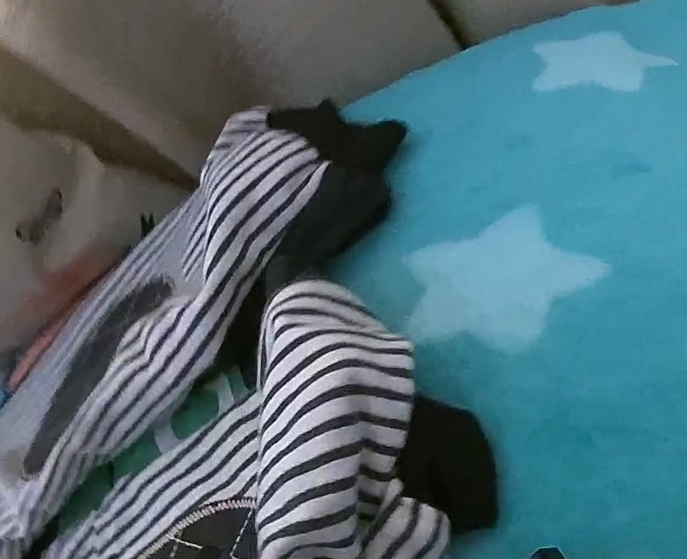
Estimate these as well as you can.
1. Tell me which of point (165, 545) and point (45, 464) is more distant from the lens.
point (45, 464)
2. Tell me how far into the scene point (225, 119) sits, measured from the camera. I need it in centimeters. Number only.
26
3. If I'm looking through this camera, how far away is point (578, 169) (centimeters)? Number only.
15
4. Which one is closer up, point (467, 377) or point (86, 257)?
point (467, 377)
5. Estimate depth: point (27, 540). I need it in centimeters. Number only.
18
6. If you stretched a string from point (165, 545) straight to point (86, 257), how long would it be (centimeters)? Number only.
17
